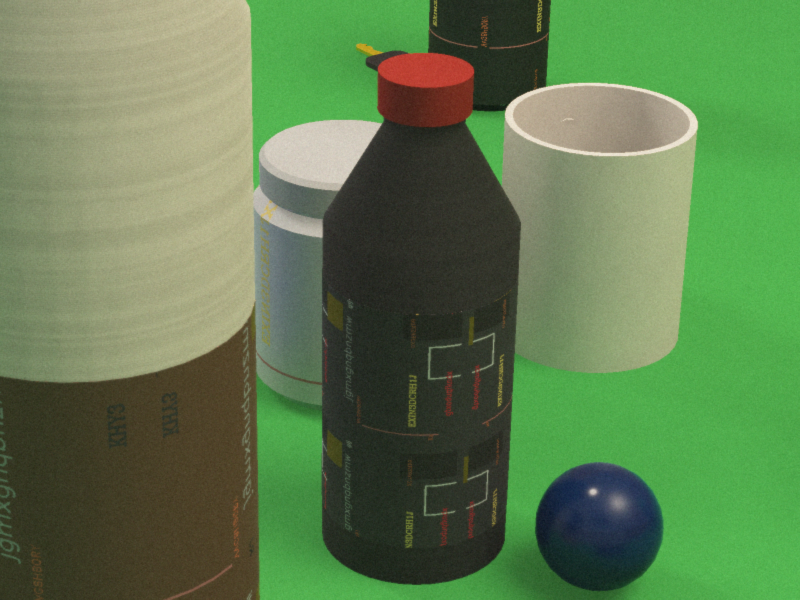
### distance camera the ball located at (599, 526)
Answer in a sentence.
From the viewpoint of this photo, the ball located at (599, 526) is 26.1 in away.

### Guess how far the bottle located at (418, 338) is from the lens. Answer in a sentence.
The depth of the bottle located at (418, 338) is 25.4 in.

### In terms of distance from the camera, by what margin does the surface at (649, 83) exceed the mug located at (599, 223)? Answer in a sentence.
Along the optical axis, the surface at (649, 83) is offset behind the mug located at (599, 223) by 12.4 in.

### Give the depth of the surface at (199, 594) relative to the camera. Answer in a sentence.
The photo places the surface at (199, 594) at a depth of 21.2 in.

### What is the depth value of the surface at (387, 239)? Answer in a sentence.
From the lens, the surface at (387, 239) is about 25.0 in away.

